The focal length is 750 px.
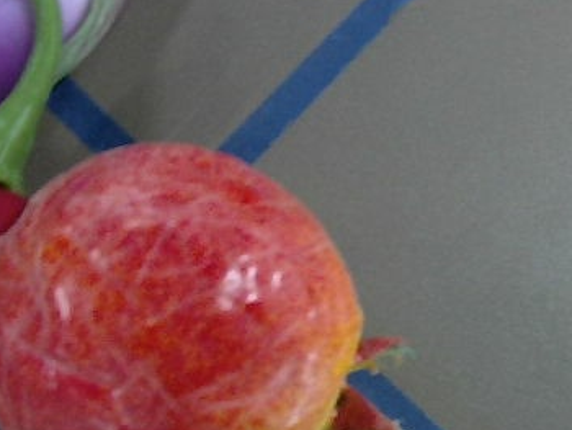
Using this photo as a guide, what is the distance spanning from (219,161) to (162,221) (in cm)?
2.4

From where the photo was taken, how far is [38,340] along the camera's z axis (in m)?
0.13

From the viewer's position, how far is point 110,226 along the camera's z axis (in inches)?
5.15

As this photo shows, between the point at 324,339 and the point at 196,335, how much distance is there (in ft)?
0.08

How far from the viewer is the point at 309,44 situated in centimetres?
21.8

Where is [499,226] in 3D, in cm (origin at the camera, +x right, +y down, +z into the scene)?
(6.0, 0.3, 21.1)

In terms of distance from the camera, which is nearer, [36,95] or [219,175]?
[219,175]

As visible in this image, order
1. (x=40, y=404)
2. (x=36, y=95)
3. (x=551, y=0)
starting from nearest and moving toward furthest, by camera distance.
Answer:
(x=40, y=404) < (x=36, y=95) < (x=551, y=0)

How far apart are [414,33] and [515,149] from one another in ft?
0.15

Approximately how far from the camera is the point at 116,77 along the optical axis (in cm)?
21.1

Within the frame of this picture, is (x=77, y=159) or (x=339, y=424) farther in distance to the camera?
(x=77, y=159)

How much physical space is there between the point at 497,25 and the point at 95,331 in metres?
0.16

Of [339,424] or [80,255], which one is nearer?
[80,255]

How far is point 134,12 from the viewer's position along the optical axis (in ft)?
0.71

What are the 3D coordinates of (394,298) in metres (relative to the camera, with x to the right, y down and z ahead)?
(0.030, 0.023, 0.204)

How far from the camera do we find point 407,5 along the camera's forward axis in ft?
0.73

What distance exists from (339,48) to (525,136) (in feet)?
0.20

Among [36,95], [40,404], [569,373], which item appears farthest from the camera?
[569,373]

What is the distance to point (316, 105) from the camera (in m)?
0.21

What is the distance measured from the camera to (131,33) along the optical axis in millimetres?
214

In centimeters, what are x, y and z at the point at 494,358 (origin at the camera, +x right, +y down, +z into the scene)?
(5.7, 3.9, 20.2)

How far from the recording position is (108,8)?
19.4 cm
